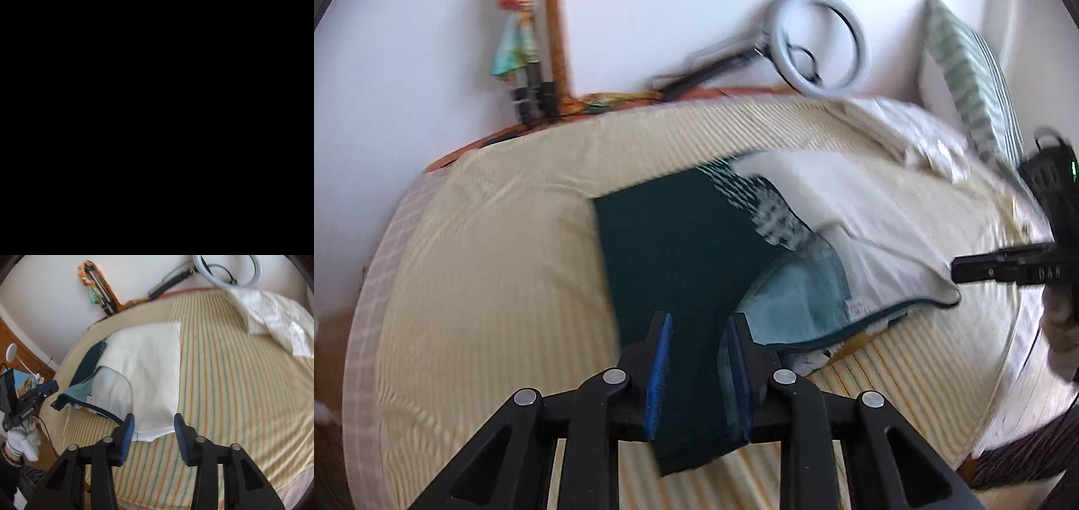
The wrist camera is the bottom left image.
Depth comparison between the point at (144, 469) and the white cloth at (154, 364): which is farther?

the white cloth at (154, 364)

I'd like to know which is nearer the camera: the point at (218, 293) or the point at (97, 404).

the point at (97, 404)

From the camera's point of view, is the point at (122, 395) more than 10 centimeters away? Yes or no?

yes

